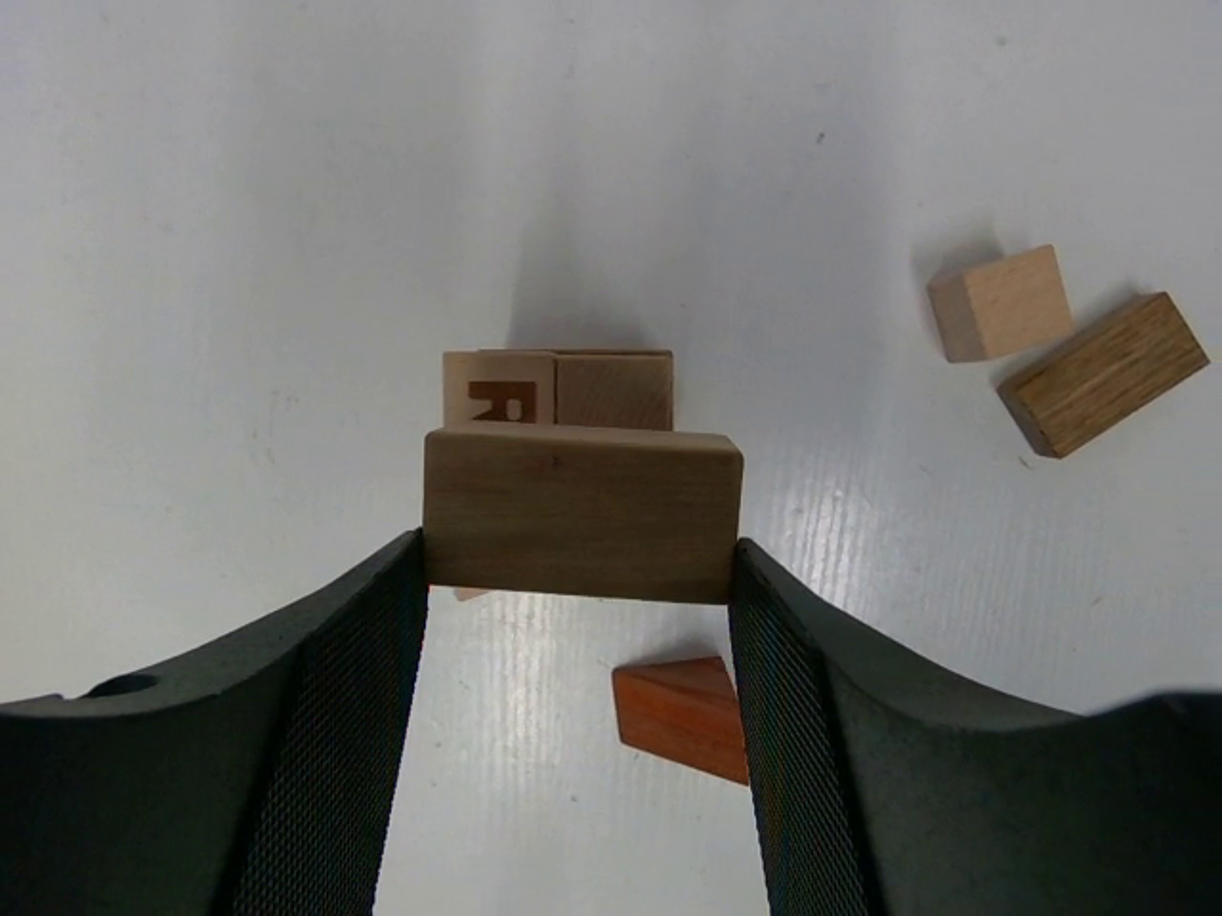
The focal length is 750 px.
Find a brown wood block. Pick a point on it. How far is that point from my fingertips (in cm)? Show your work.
Where the fingertips would meet: pixel (578, 551), depth ~ 14.9 cm
Brown wood block: pixel (1135, 353), depth ~ 25.0 cm
Forward = object depth - fingertip depth = 25.0 - 14.9 = 10.1 cm
Right of the fingertips ~ 18.4 cm
Down from the fingertips ~ -5.4 cm
Distance = sqrt(forward**2 + right**2 + down**2) = sqrt(10.1**2 + 18.4**2 + (-5.4)**2) = 21.7 cm
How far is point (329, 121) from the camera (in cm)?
26.3
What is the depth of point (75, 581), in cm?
28.3
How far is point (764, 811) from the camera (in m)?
0.114
